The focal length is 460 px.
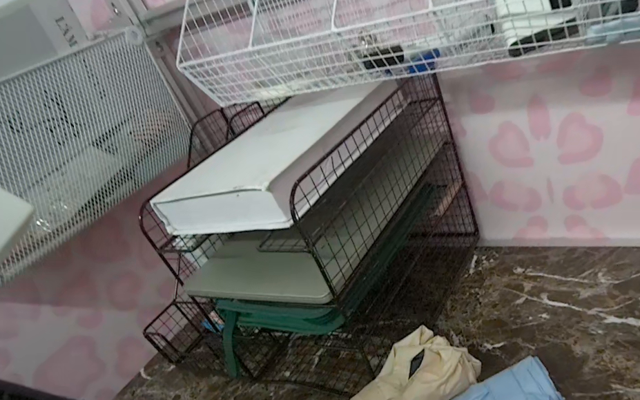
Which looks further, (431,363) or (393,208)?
(393,208)

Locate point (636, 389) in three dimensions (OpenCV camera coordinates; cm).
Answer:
(29.0, 16.0, 35.6)

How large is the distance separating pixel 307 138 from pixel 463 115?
0.230 m

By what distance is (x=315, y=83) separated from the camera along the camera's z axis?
21.21 inches

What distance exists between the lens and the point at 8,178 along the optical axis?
2.182ft

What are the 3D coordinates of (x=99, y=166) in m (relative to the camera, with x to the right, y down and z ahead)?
(-0.282, -0.035, 0.737)

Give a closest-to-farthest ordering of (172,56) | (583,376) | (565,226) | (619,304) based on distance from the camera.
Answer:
(583,376)
(619,304)
(565,226)
(172,56)

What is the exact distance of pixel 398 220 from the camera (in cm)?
50.2

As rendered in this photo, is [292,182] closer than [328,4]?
Yes

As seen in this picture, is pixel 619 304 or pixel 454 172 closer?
pixel 619 304

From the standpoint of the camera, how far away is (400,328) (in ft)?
1.912

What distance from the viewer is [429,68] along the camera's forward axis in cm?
44.2

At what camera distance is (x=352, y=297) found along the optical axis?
50.6 cm

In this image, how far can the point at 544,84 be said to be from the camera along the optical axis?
521mm

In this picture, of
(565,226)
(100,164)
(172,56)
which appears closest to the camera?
(565,226)

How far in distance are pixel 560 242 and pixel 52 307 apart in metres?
0.731

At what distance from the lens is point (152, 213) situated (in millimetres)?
552

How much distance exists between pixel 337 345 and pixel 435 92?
0.332 meters

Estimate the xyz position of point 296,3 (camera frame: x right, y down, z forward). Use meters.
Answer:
(-0.019, -0.226, 0.647)

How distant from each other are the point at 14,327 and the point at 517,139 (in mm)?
722

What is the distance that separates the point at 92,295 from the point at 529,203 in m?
0.675

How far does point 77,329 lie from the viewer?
79.7 centimetres

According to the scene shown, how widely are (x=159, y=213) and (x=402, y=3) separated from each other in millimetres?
347
